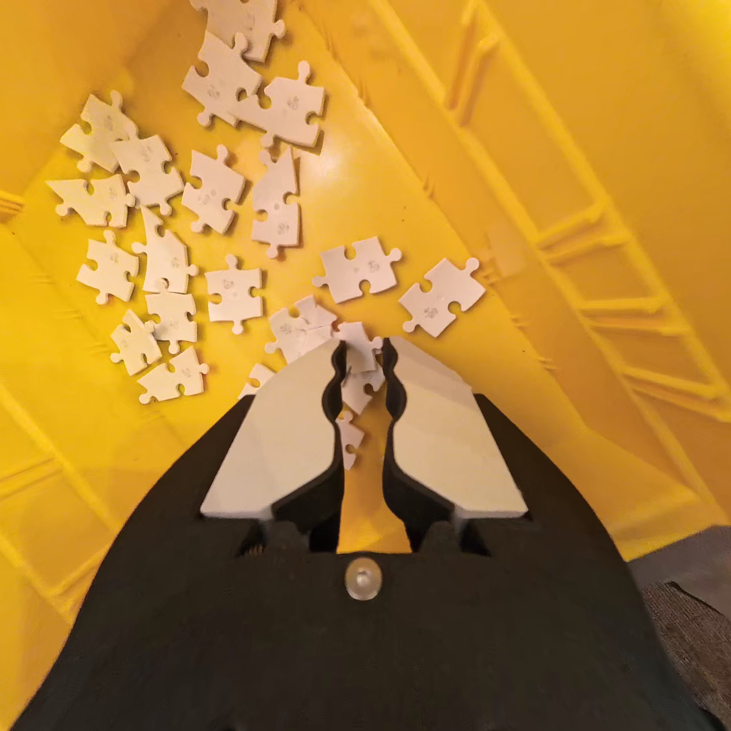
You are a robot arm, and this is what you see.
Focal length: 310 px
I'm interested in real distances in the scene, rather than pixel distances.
The distance from the spot at pixel <32, 474> to the spot at pixel <24, 608> is 1.8 in.
Of the spot at pixel <345, 34> and the spot at pixel <145, 97>, the shallower in depth is the spot at pixel <345, 34>.
The distance between the lens and the spot at pixel <489, 363> is 5.6 in.
Looking at the spot at pixel <126, 419> and the spot at pixel <24, 608>, the camera sits closer to the spot at pixel <24, 608>.
The distance from the camera to the spot at pixel <32, 474> is 4.7 in.
The spot at pixel <127, 399> has a depth from the camera of 6.5 in.
